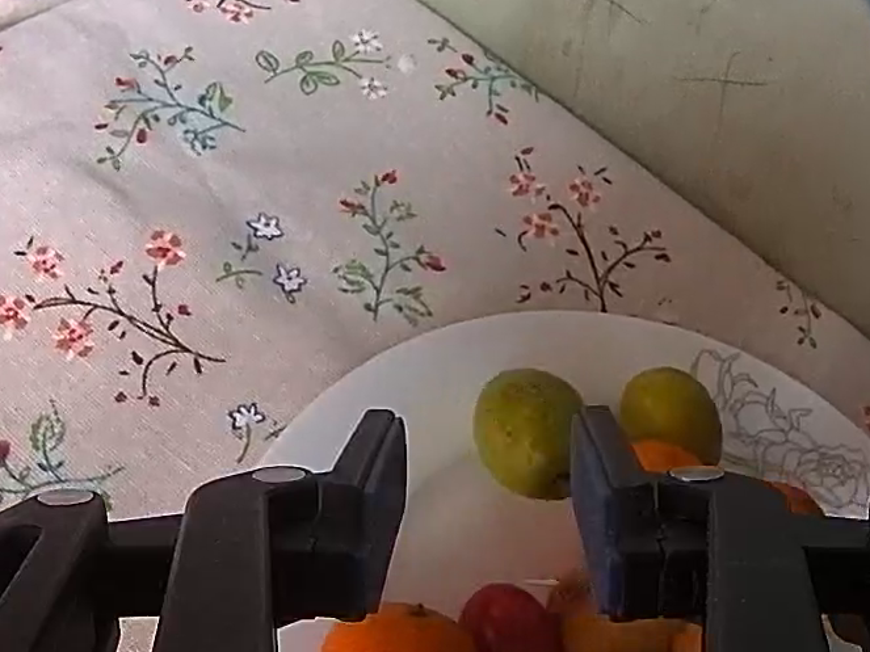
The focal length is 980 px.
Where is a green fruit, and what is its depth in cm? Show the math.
Pixel: (526, 412)
Opposite edges: (513, 490), (534, 370)
Span in pixels = sqrt((534 - 513)**2 + (490 - 370)**2) = 122 px
Actual span ~ 2.9 cm
Distance = focal length * actual span / span in pixels = 980 * 2.9 / 122 = 23.3 cm
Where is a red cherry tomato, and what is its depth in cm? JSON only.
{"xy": [518, 636], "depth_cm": 18.7}
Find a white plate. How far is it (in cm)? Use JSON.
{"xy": [467, 537], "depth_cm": 21.6}
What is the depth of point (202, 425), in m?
0.222
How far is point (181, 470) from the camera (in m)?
0.212
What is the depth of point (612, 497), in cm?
10.8
